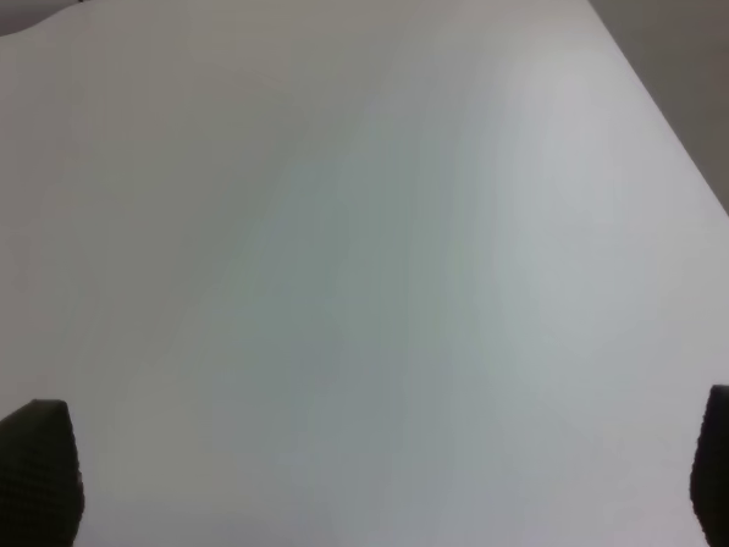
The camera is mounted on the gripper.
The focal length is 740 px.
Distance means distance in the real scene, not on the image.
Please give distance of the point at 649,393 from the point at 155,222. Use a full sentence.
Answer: Measured in 3D, the distance from the point at 649,393 to the point at 155,222 is 12.3 inches.
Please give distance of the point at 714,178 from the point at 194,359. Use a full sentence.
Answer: Measured in 3D, the distance from the point at 714,178 to the point at 194,359 is 37.1 inches.
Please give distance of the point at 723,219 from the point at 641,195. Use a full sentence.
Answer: Measured in 3D, the distance from the point at 723,219 to the point at 641,195 is 2.0 inches.
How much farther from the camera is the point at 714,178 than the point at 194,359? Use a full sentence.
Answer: The front-to-back separation from the point at 194,359 back to the point at 714,178 is 27.3 inches.
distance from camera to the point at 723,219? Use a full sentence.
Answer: From the viewpoint of this photo, the point at 723,219 is 18.6 inches away.
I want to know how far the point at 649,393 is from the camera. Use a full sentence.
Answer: From the look of it, the point at 649,393 is 15.4 inches from the camera.
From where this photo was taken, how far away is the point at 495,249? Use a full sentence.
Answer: From the look of it, the point at 495,249 is 18.1 inches from the camera.
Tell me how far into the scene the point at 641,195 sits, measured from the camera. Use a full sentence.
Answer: Relative to the camera, the point at 641,195 sits at a depth of 19.1 inches.
